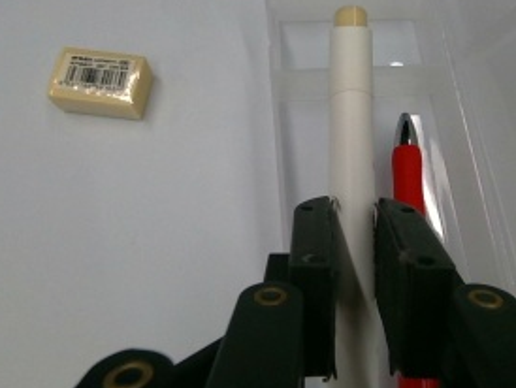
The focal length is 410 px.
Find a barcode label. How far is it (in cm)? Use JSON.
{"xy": [100, 74], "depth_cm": 15.7}
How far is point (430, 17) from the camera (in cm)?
18.8
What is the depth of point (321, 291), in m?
0.072
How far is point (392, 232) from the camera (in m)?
0.083
